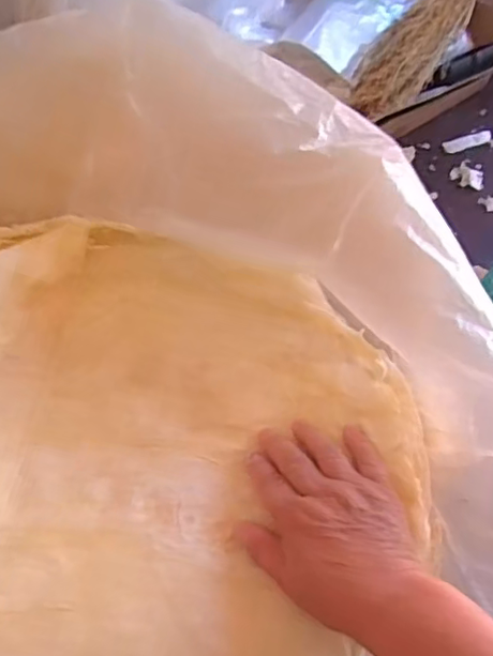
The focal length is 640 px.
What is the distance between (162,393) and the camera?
496 millimetres

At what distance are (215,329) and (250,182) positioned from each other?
12.1 centimetres

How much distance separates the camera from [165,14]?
0.50 metres

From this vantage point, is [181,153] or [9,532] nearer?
[9,532]

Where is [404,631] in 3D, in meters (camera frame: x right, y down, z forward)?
(0.085, 0.164, 0.333)

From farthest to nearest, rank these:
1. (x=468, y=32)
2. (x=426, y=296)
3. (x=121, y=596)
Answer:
(x=468, y=32)
(x=426, y=296)
(x=121, y=596)

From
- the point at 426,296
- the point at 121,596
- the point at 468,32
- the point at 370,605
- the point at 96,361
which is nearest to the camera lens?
the point at 370,605

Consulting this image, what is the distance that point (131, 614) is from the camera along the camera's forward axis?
0.38 metres

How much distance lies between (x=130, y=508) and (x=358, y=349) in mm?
207

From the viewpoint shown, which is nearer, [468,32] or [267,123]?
[267,123]

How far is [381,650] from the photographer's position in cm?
33.7

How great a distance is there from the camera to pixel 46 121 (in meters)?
0.53

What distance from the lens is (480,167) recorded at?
82.2cm

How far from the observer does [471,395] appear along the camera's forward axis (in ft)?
1.44

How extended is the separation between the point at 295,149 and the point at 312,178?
0.081 ft

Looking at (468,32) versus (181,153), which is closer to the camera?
(181,153)

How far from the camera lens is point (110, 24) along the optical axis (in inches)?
19.93

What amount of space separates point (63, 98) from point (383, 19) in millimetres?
458

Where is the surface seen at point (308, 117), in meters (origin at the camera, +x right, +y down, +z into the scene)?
(0.045, -0.154, 0.479)

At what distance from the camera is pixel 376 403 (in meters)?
0.46

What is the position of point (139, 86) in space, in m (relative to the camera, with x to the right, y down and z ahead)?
(-0.085, -0.191, 0.519)

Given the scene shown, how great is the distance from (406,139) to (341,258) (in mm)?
450

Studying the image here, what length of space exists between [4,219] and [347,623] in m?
0.45
